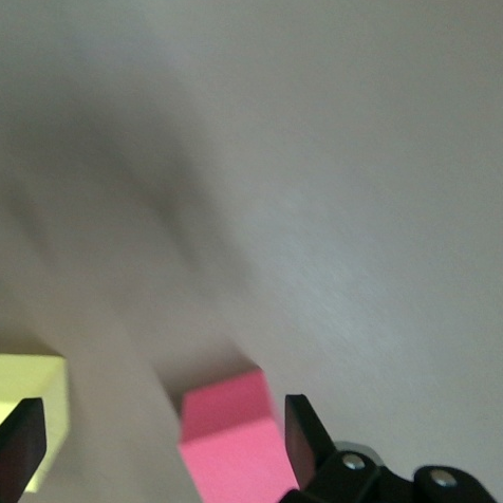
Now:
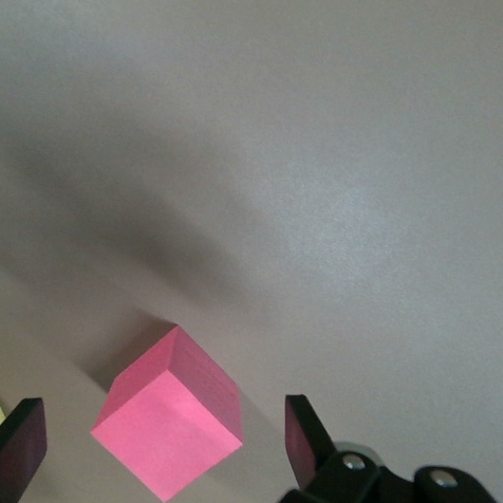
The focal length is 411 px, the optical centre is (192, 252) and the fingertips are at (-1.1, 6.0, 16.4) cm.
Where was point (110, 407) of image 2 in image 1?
[199, 428]
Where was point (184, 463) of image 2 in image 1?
[262, 495]
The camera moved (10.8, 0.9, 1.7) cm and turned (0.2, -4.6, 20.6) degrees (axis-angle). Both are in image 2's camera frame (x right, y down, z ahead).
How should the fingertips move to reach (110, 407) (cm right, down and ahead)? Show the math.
In image 1: (199, 428)
Lens distortion: small
With the camera's turn undone = (199, 428) rotated by (-0.2, 4.6, -20.6) degrees = (294, 412)
Shift in x = 294 - 110 = 184 px
Pixels from centre = 294 - 192 = 102 px
Depth = (focal length * move right - pixels from centre * move ahead) / shift = (411 * 10.8 - 102 * 1.7) / 184 = (4438.8 - 173.4) / 184 = 4265.4 / 184 = 23.2 cm
Right of the camera = (x - centre x) * depth / focal length = (110 - 192) * 23.2 / 411 = -4.6 cm
Down from the camera = (y - centre y) * depth / focal length = (407 - 252) * 23.2 / 411 = 8.7 cm
Offset = (right, down, depth) - fingertips = (-4.6, 8.7, 23.2) - (-1.1, 6.0, 16.4) = (-3.5, 2.7, 6.8) cm
Between the fingers? no
